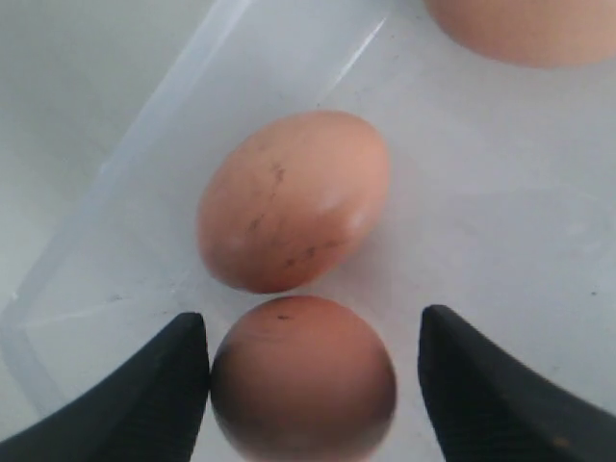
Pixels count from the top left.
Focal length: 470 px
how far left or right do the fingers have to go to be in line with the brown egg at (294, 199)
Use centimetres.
0.4 centimeters to the left.
